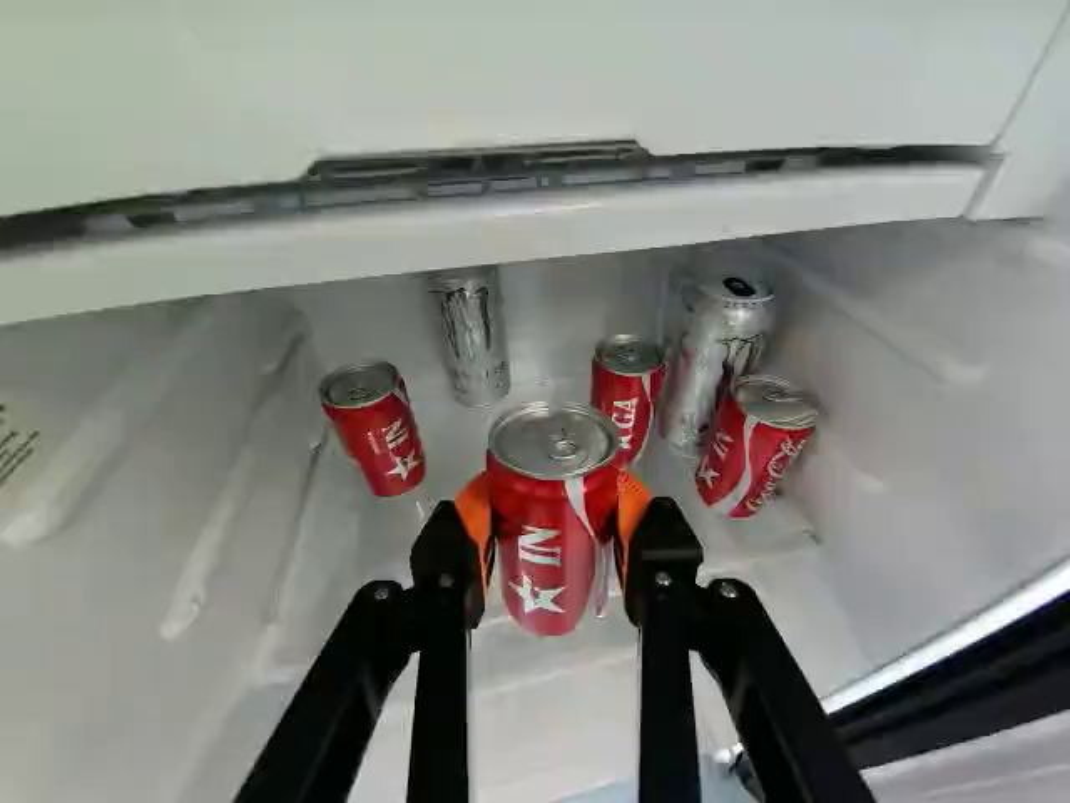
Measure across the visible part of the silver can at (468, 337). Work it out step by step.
Physical size ≈ 5.9 cm
Endpoints: (442, 341), (505, 332)
Size in the image = √((505 − 442)² + (341 − 332)²) = 64 px
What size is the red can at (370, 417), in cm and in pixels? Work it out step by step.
Physical size ≈ 10.6 cm
Endpoints: (354, 367), (396, 494)
Size in the image = √((396 − 354)² + (494 − 367)²) = 134 px
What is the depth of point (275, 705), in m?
0.238
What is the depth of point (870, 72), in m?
0.100
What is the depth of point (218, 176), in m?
0.088
